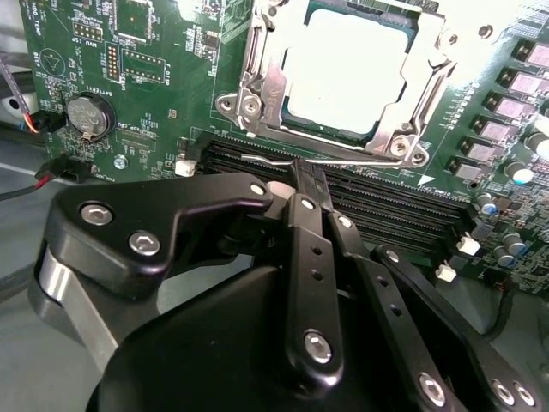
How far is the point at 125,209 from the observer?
8.0cm

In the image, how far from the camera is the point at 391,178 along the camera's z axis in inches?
6.65

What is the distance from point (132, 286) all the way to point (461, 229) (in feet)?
0.514

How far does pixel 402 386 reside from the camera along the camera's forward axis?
2.53 inches

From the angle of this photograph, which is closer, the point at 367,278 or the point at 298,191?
the point at 367,278

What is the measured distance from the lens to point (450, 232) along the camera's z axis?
0.172m

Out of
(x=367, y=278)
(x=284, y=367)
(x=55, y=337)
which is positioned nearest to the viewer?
(x=284, y=367)

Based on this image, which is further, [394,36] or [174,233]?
[394,36]

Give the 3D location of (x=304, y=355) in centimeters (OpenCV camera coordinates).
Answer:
(0.6, 2.8, 6.2)

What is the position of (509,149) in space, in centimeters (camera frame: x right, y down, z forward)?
(10.7, -2.5, 15.3)

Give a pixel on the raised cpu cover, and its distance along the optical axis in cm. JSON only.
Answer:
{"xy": [256, 82], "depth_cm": 14.8}

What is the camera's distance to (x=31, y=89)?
17.2 centimetres

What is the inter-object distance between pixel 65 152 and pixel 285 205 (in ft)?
0.454

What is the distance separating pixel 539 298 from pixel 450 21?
0.172m

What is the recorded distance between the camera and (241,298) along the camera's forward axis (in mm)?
78

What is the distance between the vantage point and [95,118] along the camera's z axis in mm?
165

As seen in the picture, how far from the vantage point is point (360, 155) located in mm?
162

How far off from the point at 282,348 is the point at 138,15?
0.145 meters
